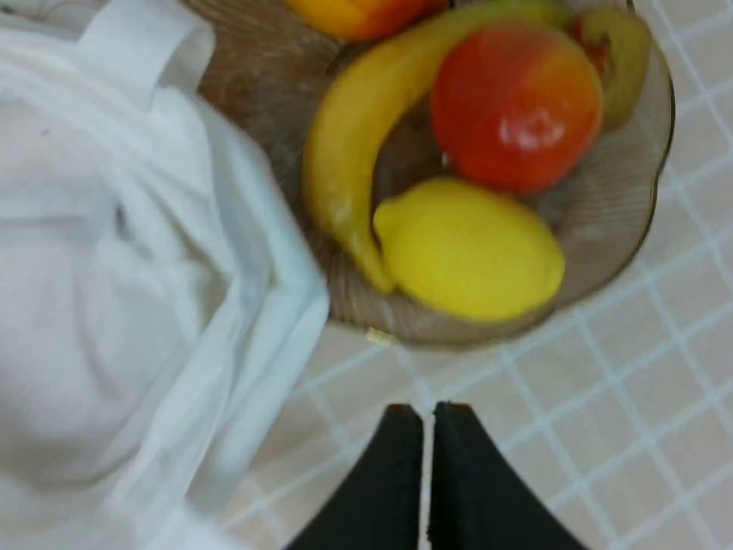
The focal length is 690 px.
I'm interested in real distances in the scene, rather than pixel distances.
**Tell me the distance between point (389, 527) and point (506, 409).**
11.2 inches

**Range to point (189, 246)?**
10.6 inches

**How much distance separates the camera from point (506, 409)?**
13.8 inches

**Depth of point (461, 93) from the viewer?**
11.3 inches

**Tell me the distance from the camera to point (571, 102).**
10.9 inches

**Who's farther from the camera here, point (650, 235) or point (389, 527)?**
Point (650, 235)

